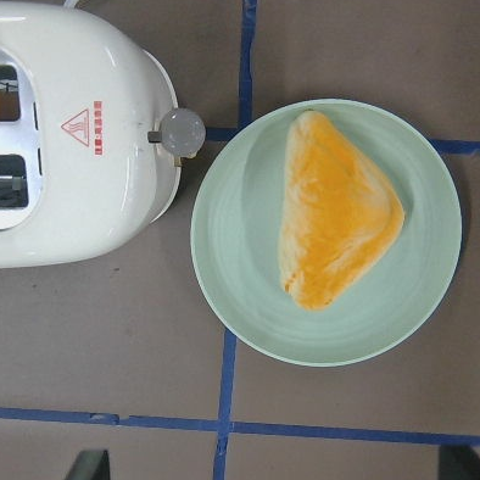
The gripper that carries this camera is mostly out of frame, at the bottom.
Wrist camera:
lateral correction for the red triangle sticker at (76,126) - 85mm to the left
hand-cam up/down offset from the gripper's centerline to the red triangle sticker at (76,126) - 110mm up
end effector to the red triangle sticker at (76,126) axial - 118mm
